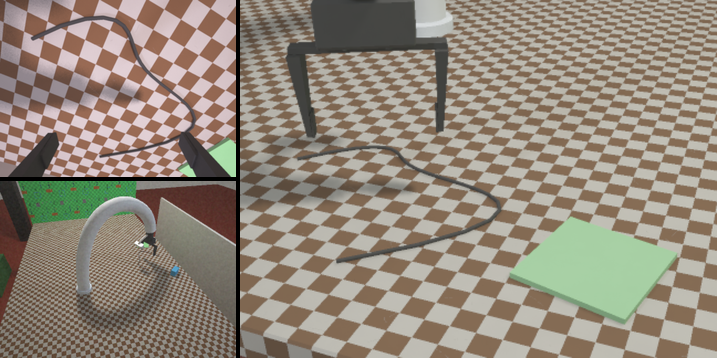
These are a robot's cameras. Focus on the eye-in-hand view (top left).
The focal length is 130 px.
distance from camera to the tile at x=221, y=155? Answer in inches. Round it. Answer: The depth is 8 inches.
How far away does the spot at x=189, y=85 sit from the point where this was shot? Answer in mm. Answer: Maybe 160 millimetres.
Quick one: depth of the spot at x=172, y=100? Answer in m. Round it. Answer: The camera is 0.17 metres from the spot at x=172, y=100.
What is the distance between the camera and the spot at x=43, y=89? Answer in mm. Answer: The depth is 163 millimetres.
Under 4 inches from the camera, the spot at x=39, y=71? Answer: no
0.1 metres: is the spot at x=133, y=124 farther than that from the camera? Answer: yes
